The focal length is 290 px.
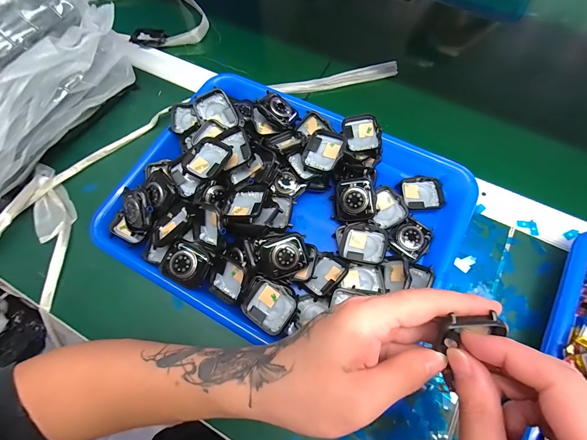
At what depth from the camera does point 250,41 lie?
2110mm

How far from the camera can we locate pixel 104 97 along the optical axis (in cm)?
35.6

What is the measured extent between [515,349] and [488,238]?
0.616 feet

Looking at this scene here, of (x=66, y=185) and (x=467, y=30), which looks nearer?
(x=66, y=185)

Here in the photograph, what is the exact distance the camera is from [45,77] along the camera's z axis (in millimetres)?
293

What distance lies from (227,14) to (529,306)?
7.129 feet

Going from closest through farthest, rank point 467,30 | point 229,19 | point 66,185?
1. point 66,185
2. point 467,30
3. point 229,19

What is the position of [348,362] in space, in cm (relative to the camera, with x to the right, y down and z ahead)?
(2.9, 7.6, 15.3)

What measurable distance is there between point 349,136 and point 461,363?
0.23 m

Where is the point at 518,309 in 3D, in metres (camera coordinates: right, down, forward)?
(0.215, 0.086, 0.272)

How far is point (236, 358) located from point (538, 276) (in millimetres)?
298

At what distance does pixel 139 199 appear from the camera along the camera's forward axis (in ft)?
0.90

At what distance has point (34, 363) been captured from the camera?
22.6 cm

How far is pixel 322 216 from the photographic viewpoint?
1.018 feet

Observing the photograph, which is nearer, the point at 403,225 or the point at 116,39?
the point at 403,225

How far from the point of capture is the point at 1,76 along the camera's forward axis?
0.27m

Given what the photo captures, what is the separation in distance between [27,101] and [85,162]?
7.6cm

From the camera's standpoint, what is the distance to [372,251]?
0.906 feet

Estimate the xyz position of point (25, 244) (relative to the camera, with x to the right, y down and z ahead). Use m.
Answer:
(-0.315, 0.029, 0.335)

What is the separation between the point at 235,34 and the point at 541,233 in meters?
2.24

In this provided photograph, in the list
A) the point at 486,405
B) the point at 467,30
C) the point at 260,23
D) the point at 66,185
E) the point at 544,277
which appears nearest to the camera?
the point at 486,405

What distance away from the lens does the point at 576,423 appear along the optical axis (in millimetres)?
114
